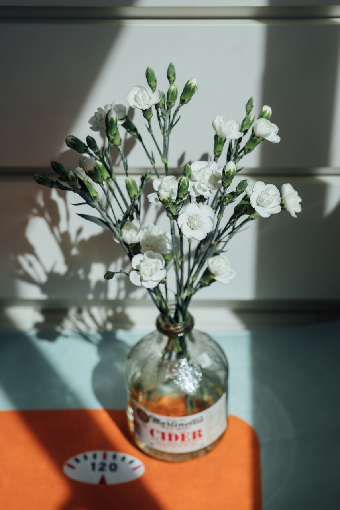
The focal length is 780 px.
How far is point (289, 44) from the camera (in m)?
0.80
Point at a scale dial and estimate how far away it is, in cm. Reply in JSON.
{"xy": [103, 467], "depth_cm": 80.3}
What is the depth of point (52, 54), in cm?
80.6
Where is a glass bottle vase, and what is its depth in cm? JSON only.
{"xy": [176, 391], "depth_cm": 79.0}
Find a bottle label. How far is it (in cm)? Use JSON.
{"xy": [180, 428], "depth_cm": 76.8}
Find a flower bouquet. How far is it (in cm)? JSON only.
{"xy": [181, 249], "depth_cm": 68.2}
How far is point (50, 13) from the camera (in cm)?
79.2
